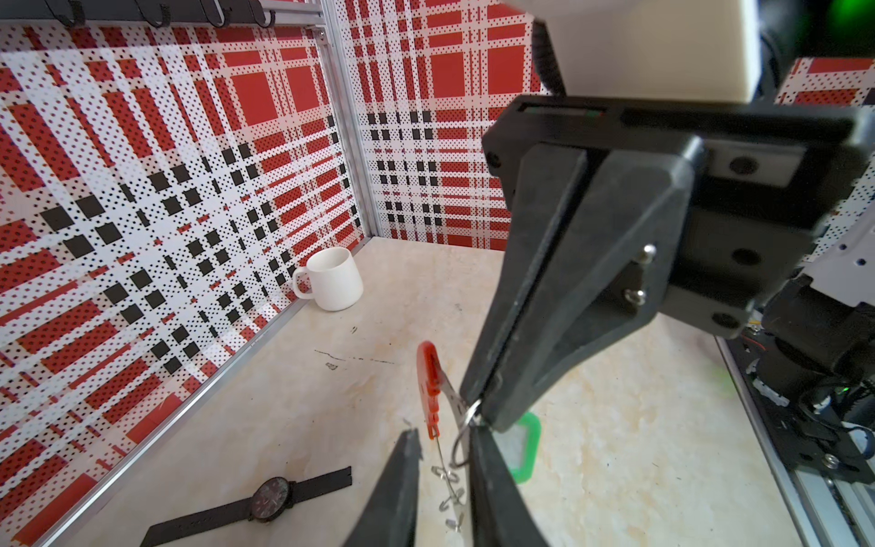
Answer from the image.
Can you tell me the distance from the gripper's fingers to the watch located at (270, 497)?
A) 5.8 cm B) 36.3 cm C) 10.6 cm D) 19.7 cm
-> B
